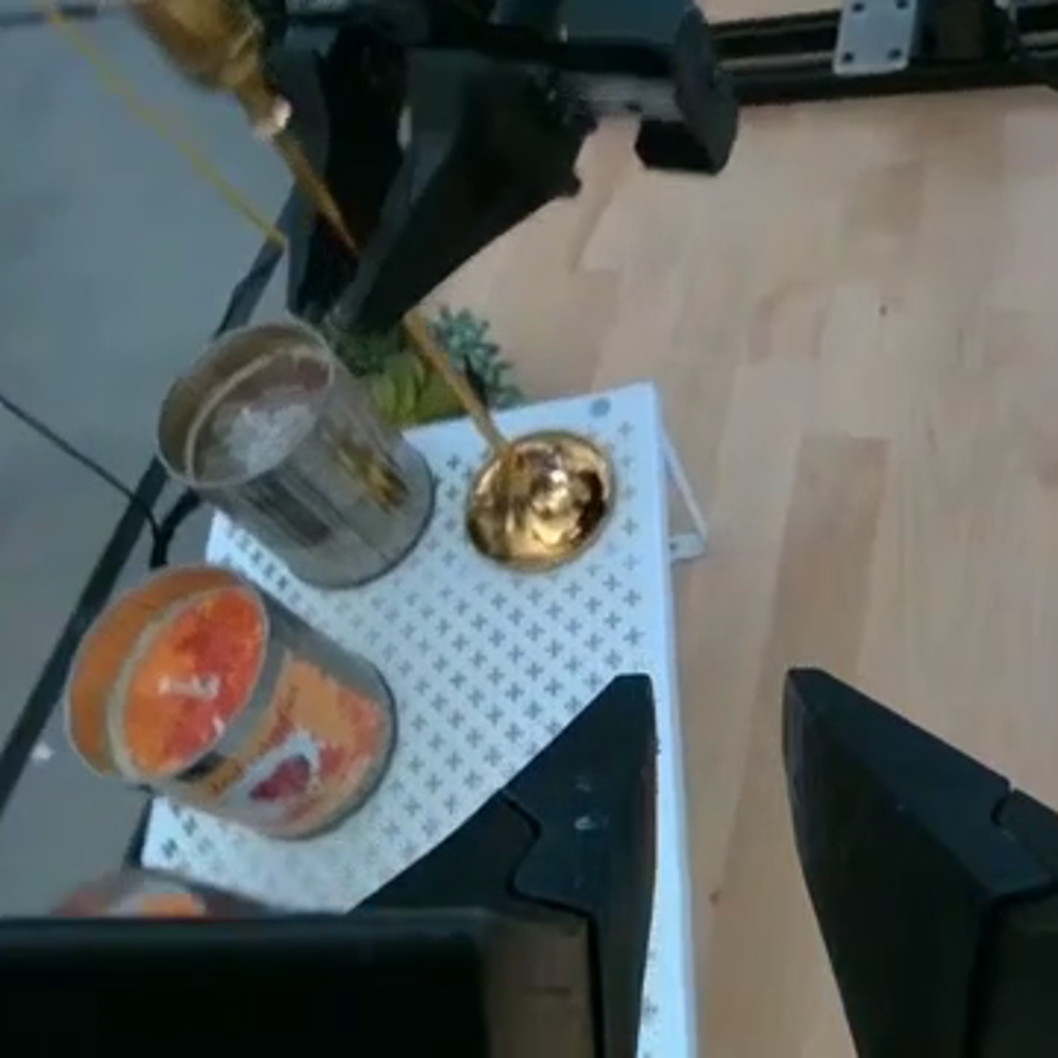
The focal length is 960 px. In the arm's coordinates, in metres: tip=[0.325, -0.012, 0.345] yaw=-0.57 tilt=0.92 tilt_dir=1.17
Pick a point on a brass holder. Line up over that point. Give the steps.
Brass holder: at (536, 504)
Spot straight below the gripper: (835, 1008)
Gap right in the image ≈ -0.096 m
Gap up in the image ≈ 0.177 m
Image right, in the arm's axes = (cos(yaw), sin(yaw)) = (cos(-0.57), sin(-0.57)) = (0.842, -0.540)
Image up, in the arm's axes = (-sin(yaw), cos(yaw)) = (0.540, 0.842)
Move = gap right * image right + gap up * image up = -0.096 * (0.842, -0.540) + 0.177 * (0.540, 0.842) = (0.015, 0.201) m
Goal = tip + move = (0.325, -0.012) + (0.015, 0.201) = (0.340, 0.189) m
Length of the move = sqrt(0.015^2 + 0.201^2) = 0.202 m
Lined up before moving (within 0.02 m)? 0.202 >= 0.02, so no
